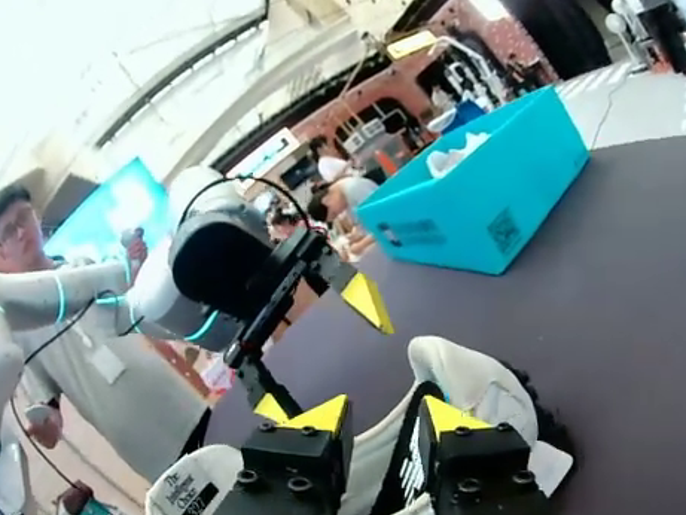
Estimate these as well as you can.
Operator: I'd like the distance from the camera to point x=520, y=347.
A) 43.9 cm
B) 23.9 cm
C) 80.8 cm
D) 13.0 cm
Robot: B
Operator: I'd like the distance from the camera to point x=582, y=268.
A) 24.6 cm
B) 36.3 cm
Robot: A
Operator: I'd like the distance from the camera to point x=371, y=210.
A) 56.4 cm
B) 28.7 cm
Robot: A
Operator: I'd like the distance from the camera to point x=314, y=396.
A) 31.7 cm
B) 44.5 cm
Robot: B
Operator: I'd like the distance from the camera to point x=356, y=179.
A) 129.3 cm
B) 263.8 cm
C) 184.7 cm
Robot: C
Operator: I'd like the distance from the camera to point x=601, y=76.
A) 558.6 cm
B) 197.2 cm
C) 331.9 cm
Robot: C
